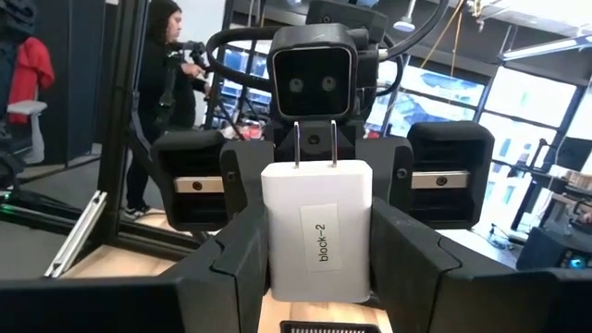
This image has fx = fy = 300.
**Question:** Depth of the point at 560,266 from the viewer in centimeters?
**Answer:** 253

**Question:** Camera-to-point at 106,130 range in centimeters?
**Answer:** 53

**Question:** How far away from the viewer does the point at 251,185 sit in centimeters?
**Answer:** 15

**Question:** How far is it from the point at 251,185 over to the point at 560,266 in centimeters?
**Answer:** 342

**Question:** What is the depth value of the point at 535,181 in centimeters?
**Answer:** 325

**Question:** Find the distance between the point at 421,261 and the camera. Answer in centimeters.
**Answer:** 7

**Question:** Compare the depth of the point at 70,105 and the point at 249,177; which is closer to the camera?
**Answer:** point at 249,177

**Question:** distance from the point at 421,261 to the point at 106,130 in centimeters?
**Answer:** 59

